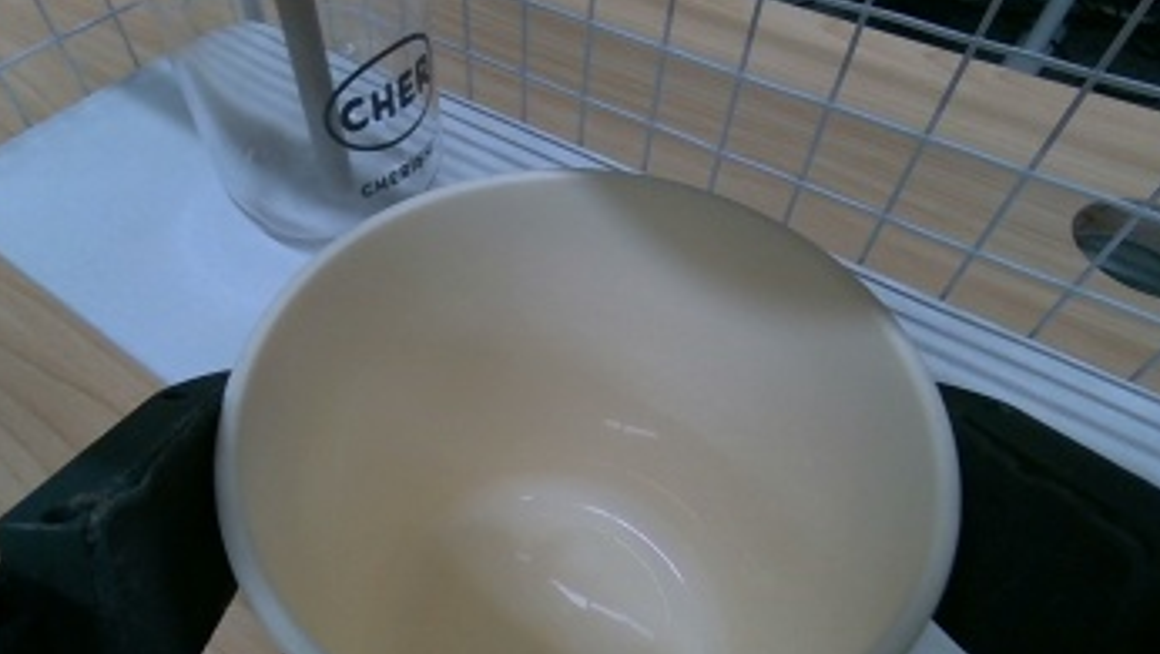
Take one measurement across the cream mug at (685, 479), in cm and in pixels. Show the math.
Actual size: about 7.9 cm
Opposite edges: (219, 479), (957, 479)
Apparent size = 957 - 219 = 738 px
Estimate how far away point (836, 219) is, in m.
0.251
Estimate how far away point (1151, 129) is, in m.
0.280
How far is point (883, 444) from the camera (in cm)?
8.9
